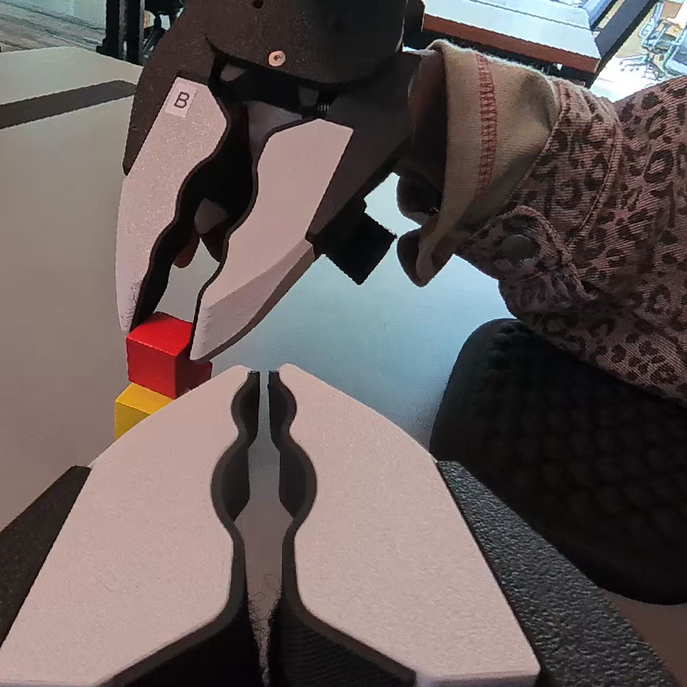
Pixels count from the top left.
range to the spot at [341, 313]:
14 inches
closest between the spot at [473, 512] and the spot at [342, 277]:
The spot at [473, 512]
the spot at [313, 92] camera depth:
8 inches
